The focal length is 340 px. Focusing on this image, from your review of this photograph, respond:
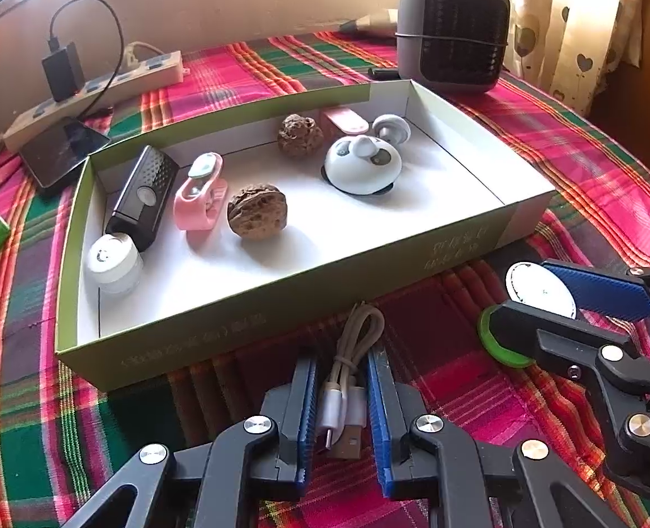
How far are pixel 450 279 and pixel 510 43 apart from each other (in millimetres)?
490

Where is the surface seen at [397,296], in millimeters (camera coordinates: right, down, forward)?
(33, 15, 152)

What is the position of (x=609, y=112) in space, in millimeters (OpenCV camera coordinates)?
(813, -447, 667)

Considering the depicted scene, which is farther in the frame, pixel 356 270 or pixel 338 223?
pixel 338 223

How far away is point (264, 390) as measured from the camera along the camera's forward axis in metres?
0.125

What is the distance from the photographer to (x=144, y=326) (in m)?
0.100

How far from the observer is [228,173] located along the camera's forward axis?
0.209 meters

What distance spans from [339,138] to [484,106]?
19.2 centimetres

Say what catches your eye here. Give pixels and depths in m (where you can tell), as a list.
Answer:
- coiled white USB cable (348, 382)
- green-sided box (208, 332): 0.116 m
- power strip (107, 81): 0.309 m
- phone (63, 154): 0.232 m
- grey fan heater (453, 37): 0.255 m

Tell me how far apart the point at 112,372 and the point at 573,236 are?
0.851 feet

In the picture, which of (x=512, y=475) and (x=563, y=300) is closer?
(x=512, y=475)

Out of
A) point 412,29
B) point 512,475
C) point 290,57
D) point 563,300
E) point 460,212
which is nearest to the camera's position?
point 512,475

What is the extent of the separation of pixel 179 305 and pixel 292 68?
0.317m

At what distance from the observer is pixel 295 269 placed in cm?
16.1

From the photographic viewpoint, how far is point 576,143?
0.877 ft

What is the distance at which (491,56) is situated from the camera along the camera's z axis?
27.0cm

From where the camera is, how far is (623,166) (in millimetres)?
252

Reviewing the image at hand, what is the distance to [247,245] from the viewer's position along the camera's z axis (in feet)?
0.558
